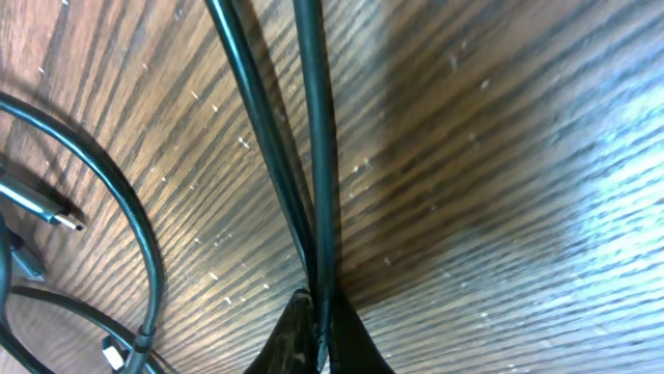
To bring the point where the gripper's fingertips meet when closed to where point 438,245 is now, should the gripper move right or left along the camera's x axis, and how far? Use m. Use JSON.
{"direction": "right", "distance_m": 0.025}

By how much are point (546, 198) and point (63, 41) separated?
0.117 m

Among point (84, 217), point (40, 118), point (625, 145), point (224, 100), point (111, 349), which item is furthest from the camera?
point (111, 349)

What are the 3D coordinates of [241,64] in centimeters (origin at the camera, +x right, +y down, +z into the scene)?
(-1.8, -2.4, 6.8)

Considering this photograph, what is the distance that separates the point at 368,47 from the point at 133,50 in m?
0.056

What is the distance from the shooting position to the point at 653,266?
6.3 cm

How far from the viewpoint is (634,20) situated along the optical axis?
4.8 centimetres

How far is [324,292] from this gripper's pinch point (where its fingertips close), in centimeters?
1.1

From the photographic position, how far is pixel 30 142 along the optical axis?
10.9 cm

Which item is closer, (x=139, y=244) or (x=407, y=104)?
(x=407, y=104)

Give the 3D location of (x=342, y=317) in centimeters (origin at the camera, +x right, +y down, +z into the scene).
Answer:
(0.3, 3.0, 7.5)

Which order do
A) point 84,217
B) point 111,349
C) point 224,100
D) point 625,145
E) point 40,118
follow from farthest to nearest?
point 111,349
point 84,217
point 40,118
point 224,100
point 625,145

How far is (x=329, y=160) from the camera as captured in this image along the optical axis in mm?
73

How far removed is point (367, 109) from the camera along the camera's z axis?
0.067m

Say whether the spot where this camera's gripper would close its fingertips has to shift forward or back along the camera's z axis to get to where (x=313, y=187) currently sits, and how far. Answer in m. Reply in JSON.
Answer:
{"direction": "back", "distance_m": 0.018}

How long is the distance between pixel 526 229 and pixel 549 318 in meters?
0.025

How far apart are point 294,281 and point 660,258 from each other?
0.082m

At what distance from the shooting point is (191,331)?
0.135 meters

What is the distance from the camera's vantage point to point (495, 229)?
70 mm

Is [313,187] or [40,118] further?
[40,118]

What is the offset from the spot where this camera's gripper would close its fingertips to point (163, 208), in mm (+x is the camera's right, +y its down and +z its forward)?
(-51, -28, 8)

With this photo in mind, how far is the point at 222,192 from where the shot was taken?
0.091 m

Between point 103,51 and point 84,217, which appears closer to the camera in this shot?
point 103,51

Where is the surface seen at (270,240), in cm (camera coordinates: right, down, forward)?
(-1.6, 1.5, 9.4)

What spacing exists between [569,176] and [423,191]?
0.085 feet

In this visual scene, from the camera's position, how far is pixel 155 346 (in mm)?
153

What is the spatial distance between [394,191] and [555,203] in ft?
0.100
